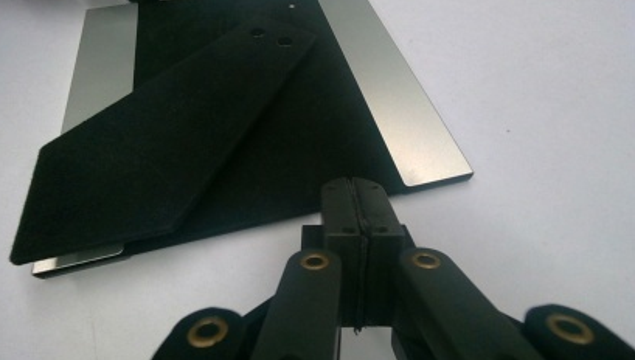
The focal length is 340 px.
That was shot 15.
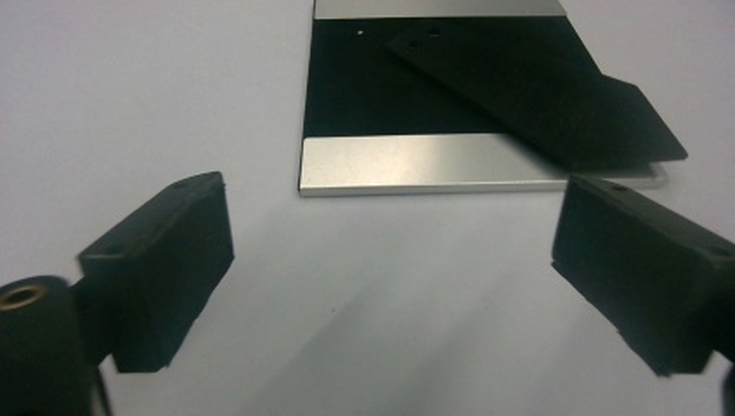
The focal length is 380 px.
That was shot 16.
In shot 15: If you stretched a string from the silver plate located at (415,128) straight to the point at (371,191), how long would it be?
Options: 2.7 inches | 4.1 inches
2.7 inches
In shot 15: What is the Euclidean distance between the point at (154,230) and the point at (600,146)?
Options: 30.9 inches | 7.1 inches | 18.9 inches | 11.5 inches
7.1 inches
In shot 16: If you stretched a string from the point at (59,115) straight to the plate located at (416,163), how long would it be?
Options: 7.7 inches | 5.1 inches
7.7 inches
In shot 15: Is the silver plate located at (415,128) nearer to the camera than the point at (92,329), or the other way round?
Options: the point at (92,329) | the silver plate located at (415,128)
the point at (92,329)
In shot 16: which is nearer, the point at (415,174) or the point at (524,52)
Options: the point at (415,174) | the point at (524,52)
the point at (415,174)
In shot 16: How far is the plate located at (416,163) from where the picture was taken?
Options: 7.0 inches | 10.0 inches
7.0 inches
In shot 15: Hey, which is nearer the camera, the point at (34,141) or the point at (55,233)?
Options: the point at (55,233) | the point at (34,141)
the point at (55,233)
